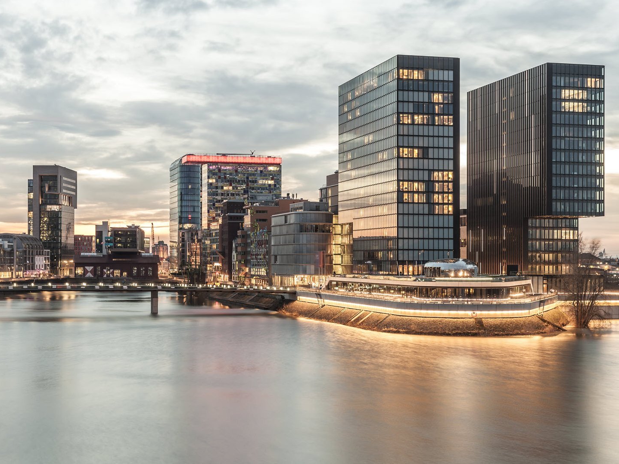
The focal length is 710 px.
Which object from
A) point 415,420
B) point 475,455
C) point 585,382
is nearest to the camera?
point 475,455

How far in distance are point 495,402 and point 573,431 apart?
864cm

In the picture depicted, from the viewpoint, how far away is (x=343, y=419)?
5172 centimetres

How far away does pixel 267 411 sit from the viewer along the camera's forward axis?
177 feet

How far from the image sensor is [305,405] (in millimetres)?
56058

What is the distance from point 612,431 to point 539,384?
14752 millimetres

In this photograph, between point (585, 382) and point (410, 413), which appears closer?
point (410, 413)

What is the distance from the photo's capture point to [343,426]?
49.6m

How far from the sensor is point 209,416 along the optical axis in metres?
52.5

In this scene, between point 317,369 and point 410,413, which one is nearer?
point 410,413

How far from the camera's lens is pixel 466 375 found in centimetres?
6740

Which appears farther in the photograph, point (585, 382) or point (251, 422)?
point (585, 382)

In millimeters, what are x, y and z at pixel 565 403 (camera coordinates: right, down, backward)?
(20191, 13598, -56066)

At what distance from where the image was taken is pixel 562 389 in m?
61.6

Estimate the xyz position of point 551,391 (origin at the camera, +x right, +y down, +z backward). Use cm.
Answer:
(2071, 1364, -6079)

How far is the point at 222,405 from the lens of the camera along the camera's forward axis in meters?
55.9

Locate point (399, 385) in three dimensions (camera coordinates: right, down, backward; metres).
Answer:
(7.92, 13.55, -62.76)

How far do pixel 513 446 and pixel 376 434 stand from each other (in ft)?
28.9

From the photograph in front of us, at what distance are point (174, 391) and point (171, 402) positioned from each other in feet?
13.0

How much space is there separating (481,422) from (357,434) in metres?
9.41

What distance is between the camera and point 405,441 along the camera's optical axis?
45633 mm

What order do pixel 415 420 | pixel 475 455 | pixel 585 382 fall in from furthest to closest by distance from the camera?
pixel 585 382 → pixel 415 420 → pixel 475 455

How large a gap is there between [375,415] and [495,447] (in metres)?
10.3
